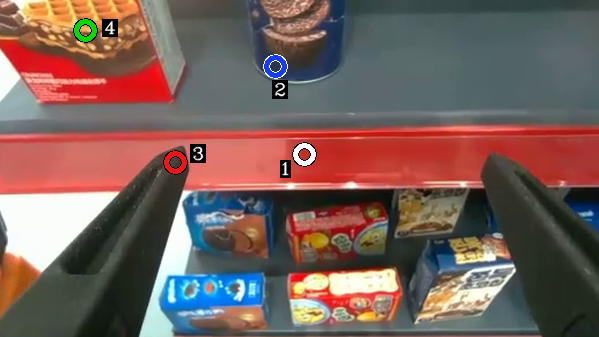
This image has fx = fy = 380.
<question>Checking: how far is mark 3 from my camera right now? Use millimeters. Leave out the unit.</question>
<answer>116</answer>
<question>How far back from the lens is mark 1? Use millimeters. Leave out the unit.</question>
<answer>252</answer>
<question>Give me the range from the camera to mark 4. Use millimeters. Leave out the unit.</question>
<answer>234</answer>
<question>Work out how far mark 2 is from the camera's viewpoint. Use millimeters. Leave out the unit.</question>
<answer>275</answer>
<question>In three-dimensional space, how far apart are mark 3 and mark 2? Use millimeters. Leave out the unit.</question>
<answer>175</answer>
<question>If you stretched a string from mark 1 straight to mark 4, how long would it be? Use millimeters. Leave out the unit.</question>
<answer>152</answer>
